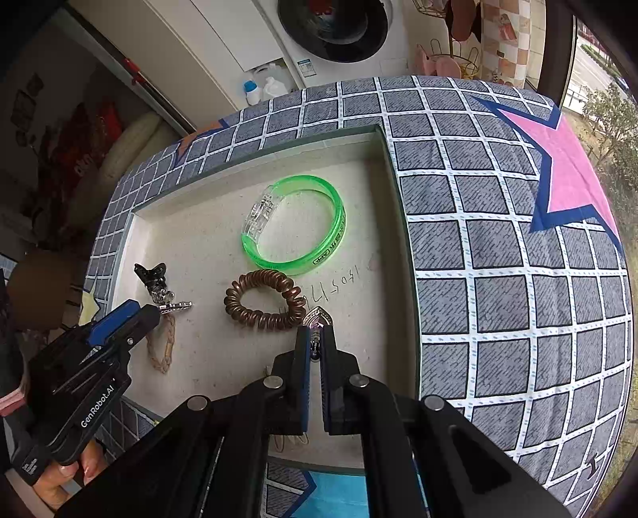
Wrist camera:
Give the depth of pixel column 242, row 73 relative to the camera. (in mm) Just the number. 938
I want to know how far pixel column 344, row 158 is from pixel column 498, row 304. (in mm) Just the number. 151
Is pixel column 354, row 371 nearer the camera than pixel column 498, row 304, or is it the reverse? pixel column 354, row 371
